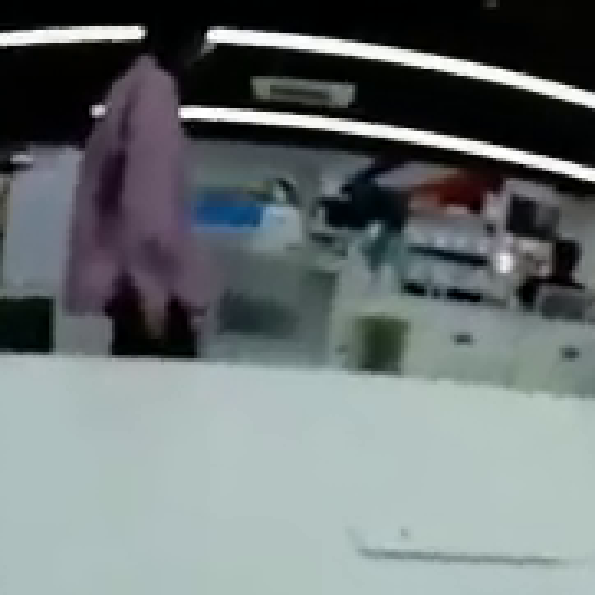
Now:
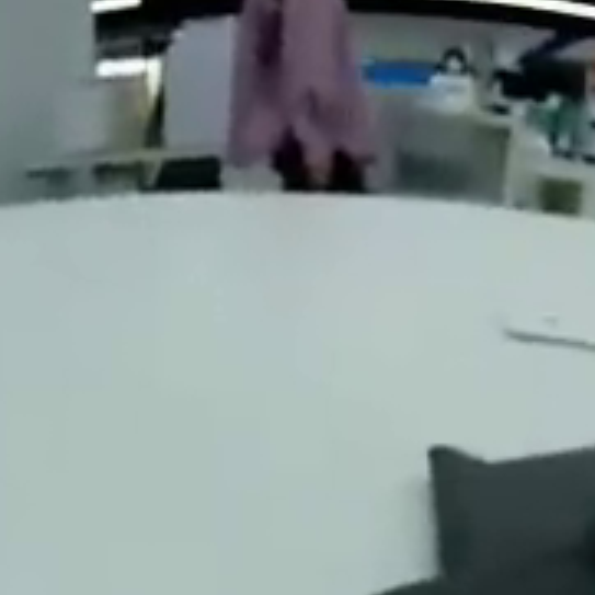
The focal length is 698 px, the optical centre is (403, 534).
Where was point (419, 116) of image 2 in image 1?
[249, 259]
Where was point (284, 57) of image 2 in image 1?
[124, 201]
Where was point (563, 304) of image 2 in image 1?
[409, 500]
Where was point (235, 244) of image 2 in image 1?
[84, 432]
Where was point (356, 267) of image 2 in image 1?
[206, 465]
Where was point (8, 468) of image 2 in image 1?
out of view
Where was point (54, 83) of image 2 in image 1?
out of view
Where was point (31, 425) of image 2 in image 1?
out of view
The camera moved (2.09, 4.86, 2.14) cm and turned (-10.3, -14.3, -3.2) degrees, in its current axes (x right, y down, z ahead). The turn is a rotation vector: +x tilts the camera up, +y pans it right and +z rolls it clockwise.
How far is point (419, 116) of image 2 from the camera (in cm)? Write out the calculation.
Match in image 1: (249, 259)
Lens distortion: too large to triangulate
Estimated depth: about 191.4 cm
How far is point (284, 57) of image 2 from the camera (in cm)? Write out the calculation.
Match in image 1: (124, 201)
Lens distortion: too large to triangulate
Estimated depth: about 132.9 cm
